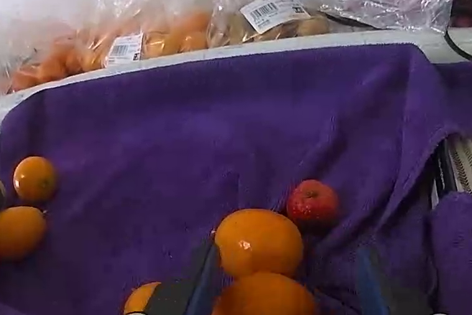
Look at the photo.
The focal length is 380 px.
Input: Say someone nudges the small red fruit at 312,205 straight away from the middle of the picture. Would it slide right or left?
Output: right
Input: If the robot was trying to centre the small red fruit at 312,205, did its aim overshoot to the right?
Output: no
